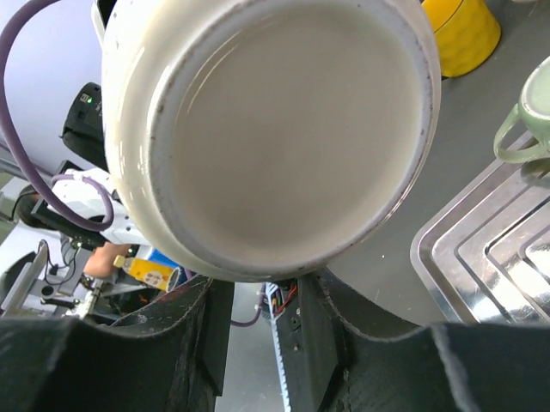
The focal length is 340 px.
Using screen coordinates where y increases downward, is the dy needed to move a cursor from the yellow mug at (x=467, y=29) to the green mug at (x=531, y=111) negative or positive?
positive
Which half of the photo, left or right, would you crop off to keep the green mug at (x=531, y=111)?
left
Would the yellow mug at (x=467, y=29) need a longer hook than the green mug at (x=531, y=111) to pull it in to the camera?
yes
If a crop mistakenly cut the green mug at (x=531, y=111) out of the photo, which half was kept, left or right?
left
